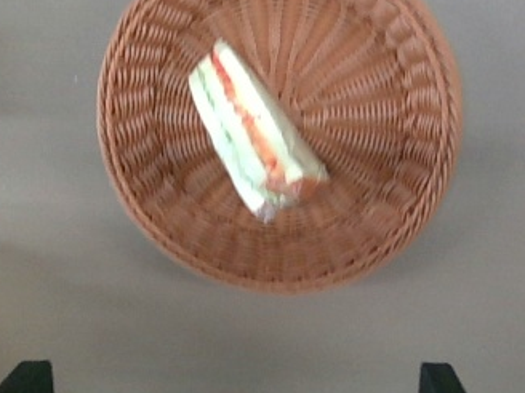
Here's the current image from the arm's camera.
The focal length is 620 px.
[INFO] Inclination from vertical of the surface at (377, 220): 36 degrees
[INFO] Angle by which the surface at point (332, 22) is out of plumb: 88 degrees
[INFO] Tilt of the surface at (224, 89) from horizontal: 45 degrees
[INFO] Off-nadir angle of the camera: 18 degrees
